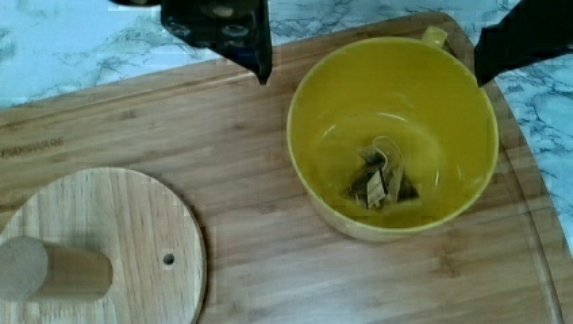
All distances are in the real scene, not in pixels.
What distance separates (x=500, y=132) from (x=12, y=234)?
34.3 cm

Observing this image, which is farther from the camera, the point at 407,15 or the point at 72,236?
the point at 407,15

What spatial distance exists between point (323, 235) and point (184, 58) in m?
0.196

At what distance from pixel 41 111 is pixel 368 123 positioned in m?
0.260

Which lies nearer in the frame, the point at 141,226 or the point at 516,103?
the point at 141,226

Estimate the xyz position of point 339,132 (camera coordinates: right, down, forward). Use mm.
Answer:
(34, -18, 298)

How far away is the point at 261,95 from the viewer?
1.072ft

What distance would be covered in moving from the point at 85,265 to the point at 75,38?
236mm

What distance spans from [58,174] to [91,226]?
68 millimetres

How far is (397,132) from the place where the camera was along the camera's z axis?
0.293m

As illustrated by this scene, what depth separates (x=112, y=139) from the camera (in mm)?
321

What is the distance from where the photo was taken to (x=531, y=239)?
0.905ft

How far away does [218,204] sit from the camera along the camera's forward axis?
29.7cm

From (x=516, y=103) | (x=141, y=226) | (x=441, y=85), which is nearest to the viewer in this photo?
(x=441, y=85)

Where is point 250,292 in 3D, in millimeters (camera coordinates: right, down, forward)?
(-28, 89, 276)

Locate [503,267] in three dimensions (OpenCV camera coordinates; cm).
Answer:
(13.6, 7.1, 27.1)

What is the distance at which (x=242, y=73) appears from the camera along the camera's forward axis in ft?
1.095

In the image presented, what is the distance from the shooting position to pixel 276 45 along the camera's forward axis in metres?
0.343

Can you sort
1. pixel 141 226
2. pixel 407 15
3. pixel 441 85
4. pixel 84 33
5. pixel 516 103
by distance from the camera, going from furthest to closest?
pixel 84 33, pixel 407 15, pixel 516 103, pixel 141 226, pixel 441 85

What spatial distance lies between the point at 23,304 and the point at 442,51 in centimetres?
29.3

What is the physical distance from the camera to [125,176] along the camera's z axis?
0.283 m

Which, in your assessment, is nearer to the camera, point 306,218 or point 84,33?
point 306,218

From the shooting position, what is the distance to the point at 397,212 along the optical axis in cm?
27.4
